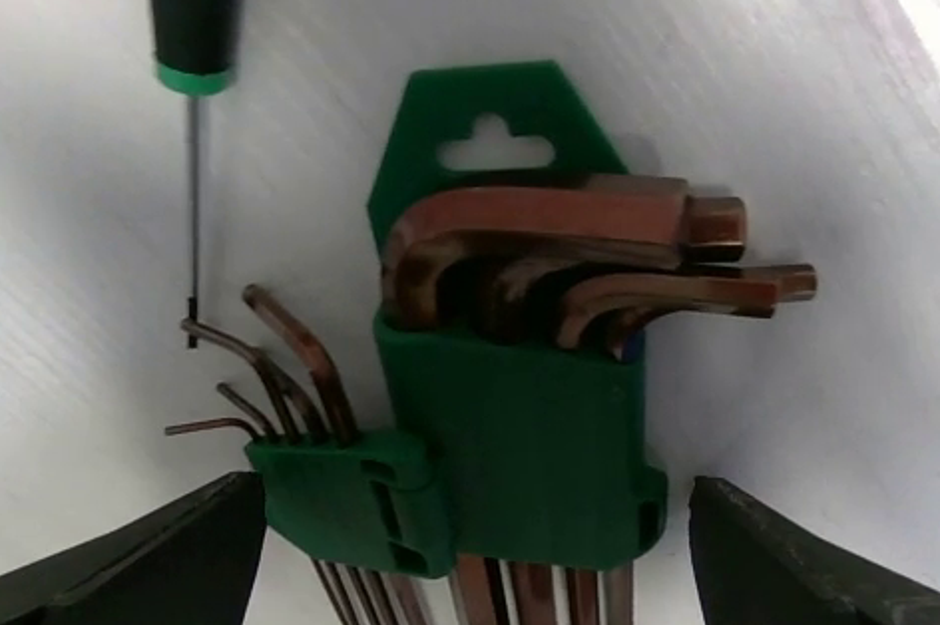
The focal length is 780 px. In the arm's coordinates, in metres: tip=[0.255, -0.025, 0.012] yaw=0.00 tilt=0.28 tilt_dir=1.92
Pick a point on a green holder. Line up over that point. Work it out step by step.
Green holder: at (530, 428)
Spot straight below the gripper: (472, 493)
Gap right in the picture ≈ 0.011 m
Gap up in the picture ≈ 0.025 m
Picture right, in the arm's axes = (cos(yaw), sin(yaw)) = (cos(0.00), sin(0.00)) = (1.000, 0.000)
Picture up, in the arm's axes = (-sin(yaw), cos(yaw)) = (0.000, 1.000)
Move = gap right · picture right + gap up · picture up = 0.011 · (1.000, 0.000) + 0.025 · (0.000, 1.000) = (0.011, 0.025) m
Target = tip + move = (0.255, -0.025) + (0.011, 0.025) = (0.266, 0.000) m
Distance to move = √(0.011² + 0.025²) = 0.027 m
Lined up before the move (within 0.02 m)? 0.027 ≥ 0.02, so no
